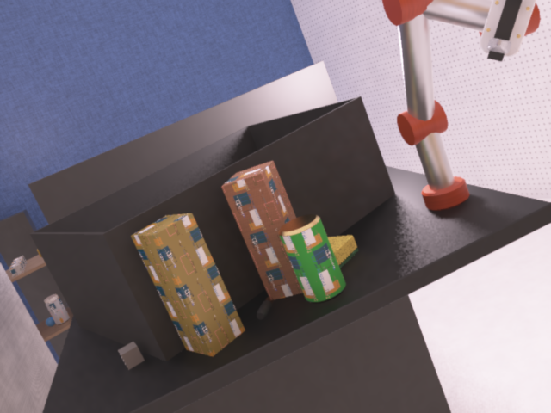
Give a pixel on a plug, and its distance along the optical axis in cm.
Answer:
[264, 308], 87.3 cm

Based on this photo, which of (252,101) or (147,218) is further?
(252,101)

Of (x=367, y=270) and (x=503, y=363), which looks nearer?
(x=367, y=270)

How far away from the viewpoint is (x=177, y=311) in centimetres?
82.8

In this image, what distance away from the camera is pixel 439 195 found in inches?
39.02

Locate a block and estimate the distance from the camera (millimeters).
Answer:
(131, 355), 885 millimeters

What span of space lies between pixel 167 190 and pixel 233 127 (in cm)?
33.2

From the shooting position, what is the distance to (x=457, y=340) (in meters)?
2.254

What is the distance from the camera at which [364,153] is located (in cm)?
114.3

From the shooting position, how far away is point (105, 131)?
348.2 cm

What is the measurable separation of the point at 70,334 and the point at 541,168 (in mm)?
2773

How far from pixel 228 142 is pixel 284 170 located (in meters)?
0.431

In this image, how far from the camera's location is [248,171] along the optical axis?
2.962 feet

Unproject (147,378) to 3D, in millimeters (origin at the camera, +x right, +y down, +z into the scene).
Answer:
(-189, 254, 833)

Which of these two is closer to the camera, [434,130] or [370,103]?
[434,130]

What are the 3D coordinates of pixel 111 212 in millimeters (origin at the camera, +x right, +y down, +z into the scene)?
(-356, 12, 1221)

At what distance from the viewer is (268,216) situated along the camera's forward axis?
2.852ft

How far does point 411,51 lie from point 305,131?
0.252 m

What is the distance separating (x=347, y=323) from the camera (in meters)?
0.810
